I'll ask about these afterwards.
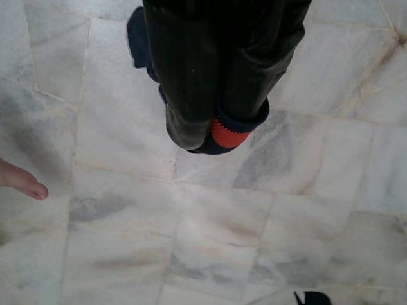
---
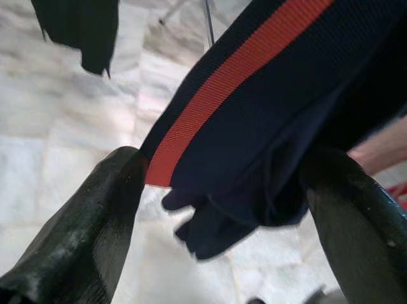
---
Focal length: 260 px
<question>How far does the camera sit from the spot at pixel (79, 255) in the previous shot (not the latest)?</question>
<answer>Around 77.2 centimetres.</answer>
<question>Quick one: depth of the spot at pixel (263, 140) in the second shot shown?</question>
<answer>Approximately 9.7 centimetres.</answer>
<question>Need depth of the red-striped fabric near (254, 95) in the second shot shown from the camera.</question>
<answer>Roughly 7.9 centimetres.</answer>
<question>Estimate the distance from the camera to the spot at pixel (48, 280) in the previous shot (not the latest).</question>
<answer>79.9 centimetres from the camera.</answer>
